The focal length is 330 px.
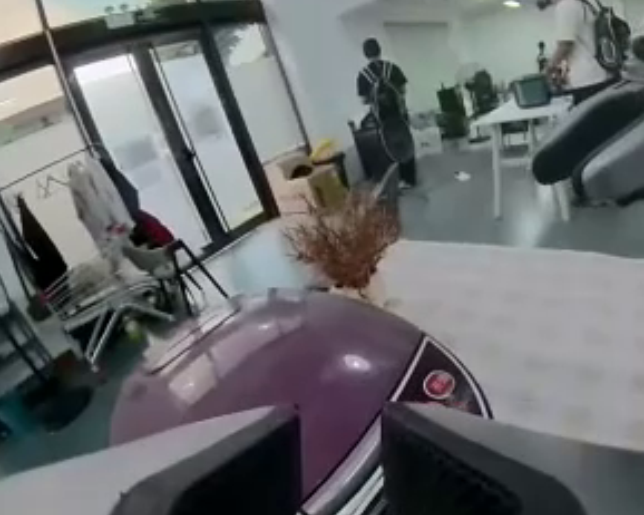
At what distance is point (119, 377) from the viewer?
2118mm

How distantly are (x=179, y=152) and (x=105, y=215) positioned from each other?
125.7 cm

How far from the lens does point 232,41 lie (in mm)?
3638

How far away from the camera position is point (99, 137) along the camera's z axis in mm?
2760

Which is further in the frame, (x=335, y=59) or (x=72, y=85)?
(x=335, y=59)

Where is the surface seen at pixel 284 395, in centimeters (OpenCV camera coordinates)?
(-2.7, 9.8, 23.0)

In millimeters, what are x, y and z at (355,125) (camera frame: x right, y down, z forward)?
(492, -1982, 4821)

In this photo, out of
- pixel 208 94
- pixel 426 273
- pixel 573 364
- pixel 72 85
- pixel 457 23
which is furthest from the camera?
pixel 457 23

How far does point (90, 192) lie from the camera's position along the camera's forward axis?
2.342 m

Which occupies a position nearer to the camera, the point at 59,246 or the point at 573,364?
the point at 573,364

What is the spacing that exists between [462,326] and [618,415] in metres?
0.275

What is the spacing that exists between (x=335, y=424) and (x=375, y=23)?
21.313 feet

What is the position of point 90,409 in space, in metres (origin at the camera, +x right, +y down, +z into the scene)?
(-1.530, 1.007, 1.895)

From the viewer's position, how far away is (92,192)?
234.3 cm

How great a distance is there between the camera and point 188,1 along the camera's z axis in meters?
3.179

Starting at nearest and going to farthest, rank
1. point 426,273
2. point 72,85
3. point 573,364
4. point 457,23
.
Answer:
point 573,364 < point 426,273 < point 72,85 < point 457,23

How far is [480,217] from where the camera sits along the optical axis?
2513 millimetres

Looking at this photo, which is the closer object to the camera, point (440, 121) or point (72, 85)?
point (72, 85)

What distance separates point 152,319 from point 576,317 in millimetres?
2909

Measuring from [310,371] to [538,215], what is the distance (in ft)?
8.475

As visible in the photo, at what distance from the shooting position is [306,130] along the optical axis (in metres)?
4.531

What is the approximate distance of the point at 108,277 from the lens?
8.436 feet

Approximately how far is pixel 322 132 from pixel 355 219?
4.260m
